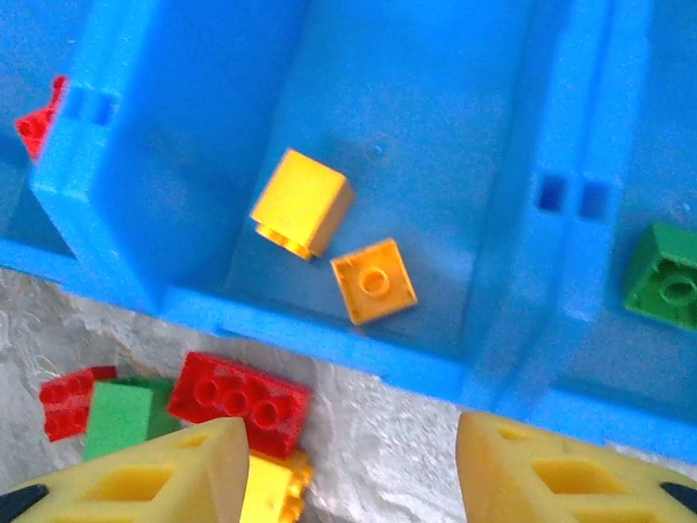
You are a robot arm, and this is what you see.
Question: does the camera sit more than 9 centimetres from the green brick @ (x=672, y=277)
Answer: yes

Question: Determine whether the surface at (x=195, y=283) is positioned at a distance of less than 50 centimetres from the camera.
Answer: yes

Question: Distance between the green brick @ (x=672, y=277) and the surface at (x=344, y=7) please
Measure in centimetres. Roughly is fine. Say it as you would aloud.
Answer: twenty-two centimetres

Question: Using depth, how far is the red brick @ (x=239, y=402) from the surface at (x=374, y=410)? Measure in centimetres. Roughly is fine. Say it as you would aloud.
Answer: seven centimetres

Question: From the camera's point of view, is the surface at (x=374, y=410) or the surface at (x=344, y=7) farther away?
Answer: the surface at (x=344, y=7)

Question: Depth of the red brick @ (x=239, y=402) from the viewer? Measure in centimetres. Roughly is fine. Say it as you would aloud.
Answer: twenty-two centimetres

